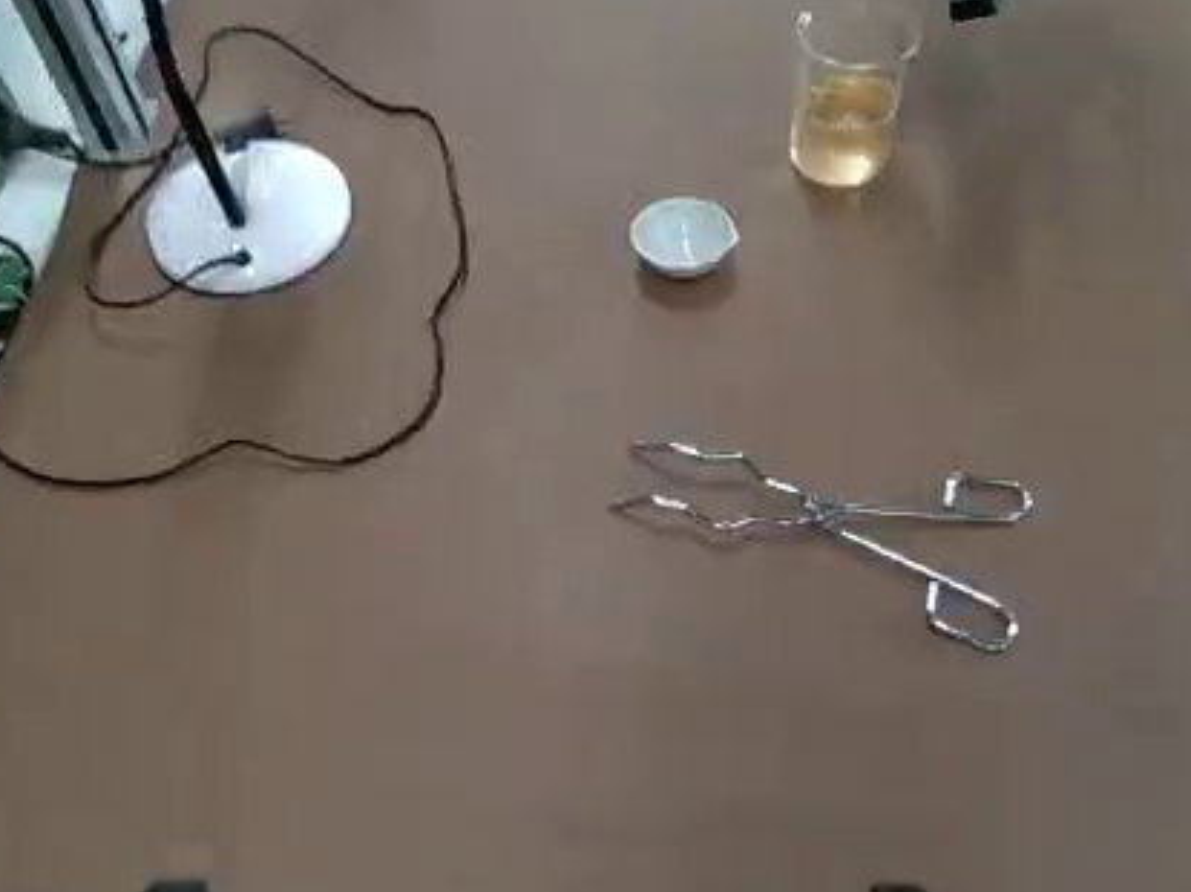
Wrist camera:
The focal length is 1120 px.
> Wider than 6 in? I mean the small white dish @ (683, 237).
no
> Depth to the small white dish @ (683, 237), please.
0.719 m
